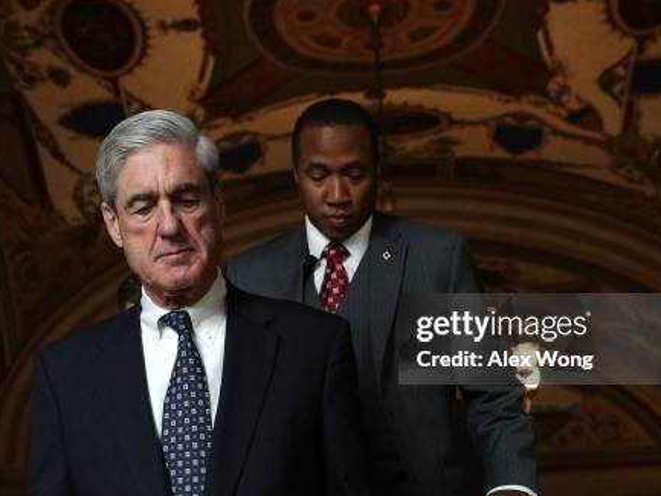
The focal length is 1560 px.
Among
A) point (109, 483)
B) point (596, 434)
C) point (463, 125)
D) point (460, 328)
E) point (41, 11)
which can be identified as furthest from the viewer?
point (596, 434)

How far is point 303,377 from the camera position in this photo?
278cm

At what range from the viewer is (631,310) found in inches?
231

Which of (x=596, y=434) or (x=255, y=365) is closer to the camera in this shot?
(x=255, y=365)

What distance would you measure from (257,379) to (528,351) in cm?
109

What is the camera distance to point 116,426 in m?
2.72

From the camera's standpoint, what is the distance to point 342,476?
2746 mm

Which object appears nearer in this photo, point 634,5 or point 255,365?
point 255,365

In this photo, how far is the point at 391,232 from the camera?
149 inches

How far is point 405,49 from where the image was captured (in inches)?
489

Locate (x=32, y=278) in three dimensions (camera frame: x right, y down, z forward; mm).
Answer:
(-2782, 285, 14561)

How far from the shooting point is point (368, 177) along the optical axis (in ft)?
12.7

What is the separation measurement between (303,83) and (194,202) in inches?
398

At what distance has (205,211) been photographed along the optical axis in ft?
9.12

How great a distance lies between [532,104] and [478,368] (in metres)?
9.66

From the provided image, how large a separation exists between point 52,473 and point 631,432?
17898 millimetres

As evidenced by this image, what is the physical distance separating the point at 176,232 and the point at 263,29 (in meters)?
9.38

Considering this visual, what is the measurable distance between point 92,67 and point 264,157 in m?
2.22

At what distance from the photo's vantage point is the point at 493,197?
15.0 metres

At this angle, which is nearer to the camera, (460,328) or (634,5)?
(460,328)

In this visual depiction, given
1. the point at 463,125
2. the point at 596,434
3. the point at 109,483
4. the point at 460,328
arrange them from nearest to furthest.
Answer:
1. the point at 109,483
2. the point at 460,328
3. the point at 463,125
4. the point at 596,434

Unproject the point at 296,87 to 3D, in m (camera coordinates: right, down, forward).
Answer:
(-0.28, -1.32, 12.85)

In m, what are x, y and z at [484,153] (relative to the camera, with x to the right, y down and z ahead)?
(1.40, -0.86, 14.15)
